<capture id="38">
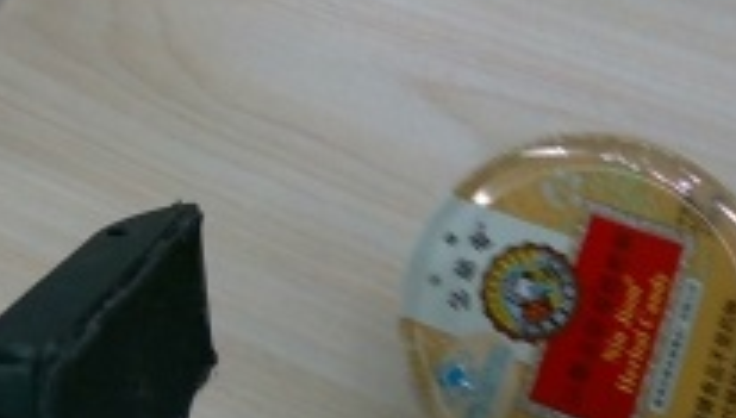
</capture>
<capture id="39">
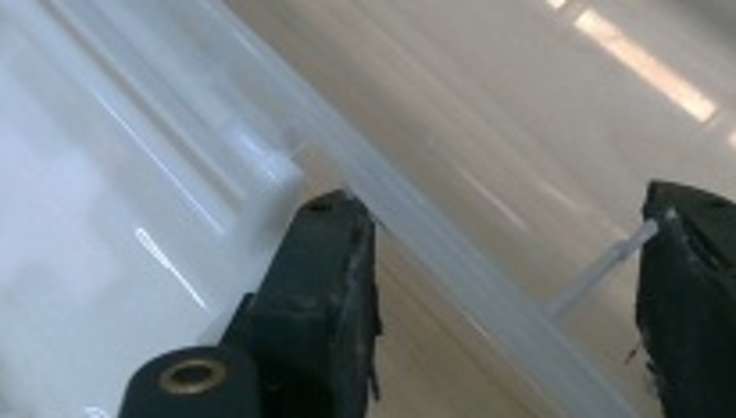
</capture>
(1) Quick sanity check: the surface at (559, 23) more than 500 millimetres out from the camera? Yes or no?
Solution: No.
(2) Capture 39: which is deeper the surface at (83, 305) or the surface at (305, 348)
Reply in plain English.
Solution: Looks like the surface at (83, 305).
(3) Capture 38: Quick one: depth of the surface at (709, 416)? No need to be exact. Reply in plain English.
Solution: About 129 millimetres from the camera.
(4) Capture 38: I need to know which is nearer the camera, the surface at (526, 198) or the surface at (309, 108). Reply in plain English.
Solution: The surface at (526, 198), it seems.
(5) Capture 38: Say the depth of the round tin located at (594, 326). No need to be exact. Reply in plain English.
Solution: The depth is 136 millimetres.
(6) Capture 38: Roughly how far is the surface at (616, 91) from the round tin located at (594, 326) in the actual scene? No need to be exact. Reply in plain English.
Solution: approx 63 millimetres
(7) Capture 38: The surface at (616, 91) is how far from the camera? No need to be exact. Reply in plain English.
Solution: Approximately 174 millimetres.
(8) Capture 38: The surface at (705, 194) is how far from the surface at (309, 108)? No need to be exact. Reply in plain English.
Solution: 91 millimetres or so.
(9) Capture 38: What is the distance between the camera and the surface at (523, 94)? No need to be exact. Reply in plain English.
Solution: 177 millimetres from the camera.
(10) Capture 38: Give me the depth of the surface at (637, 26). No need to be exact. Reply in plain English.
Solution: Close to 178 millimetres.
